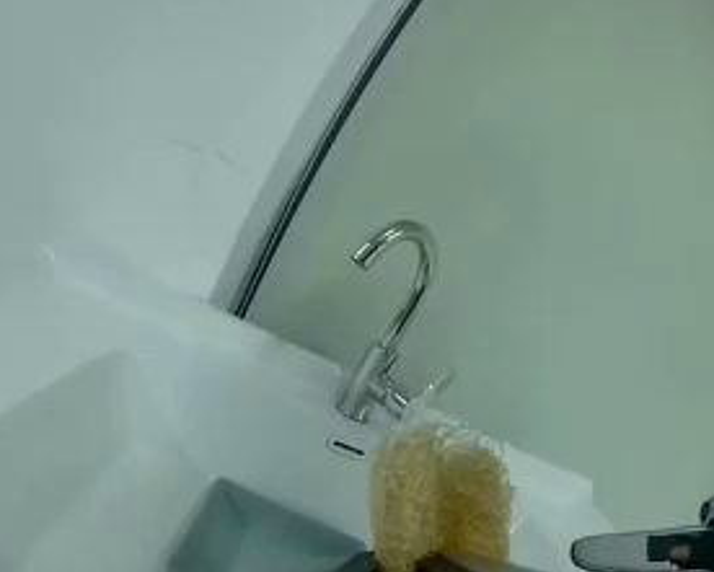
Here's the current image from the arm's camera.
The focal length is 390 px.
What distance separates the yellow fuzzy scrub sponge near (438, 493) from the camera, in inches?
The camera is 3.8 inches from the yellow fuzzy scrub sponge near (438, 493).
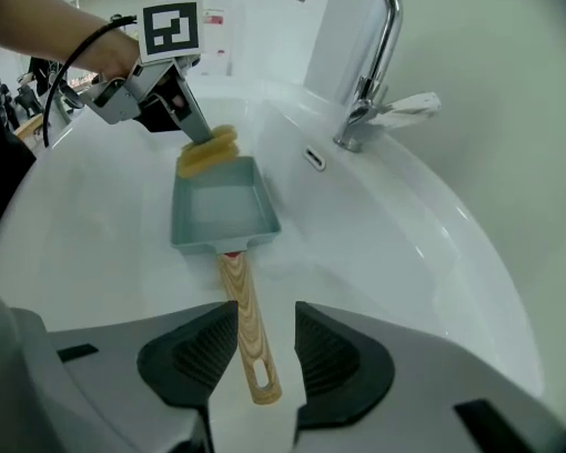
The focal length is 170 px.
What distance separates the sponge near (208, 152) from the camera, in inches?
The camera is 8.5 inches from the sponge near (208, 152).
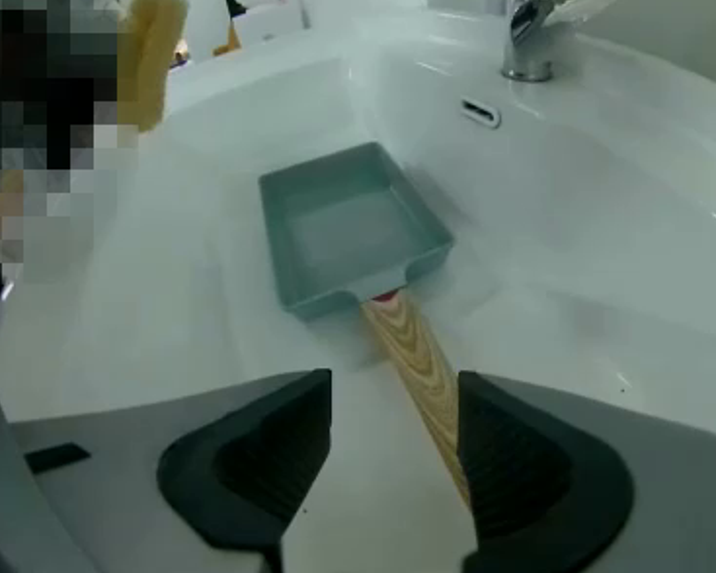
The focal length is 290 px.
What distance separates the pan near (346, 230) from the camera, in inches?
The camera is 12.6 inches from the pan near (346, 230).
